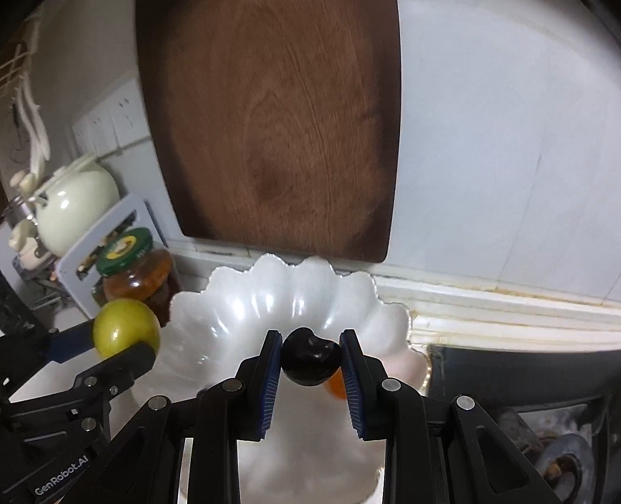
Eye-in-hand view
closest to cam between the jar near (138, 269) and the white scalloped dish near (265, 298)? the jar
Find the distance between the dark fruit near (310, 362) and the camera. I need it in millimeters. 104 millimeters
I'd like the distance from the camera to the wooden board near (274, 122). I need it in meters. 0.19 meters
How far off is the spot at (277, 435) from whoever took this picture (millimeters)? 197 millimeters
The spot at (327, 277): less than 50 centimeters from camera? yes
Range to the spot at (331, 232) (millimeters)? 246 millimeters
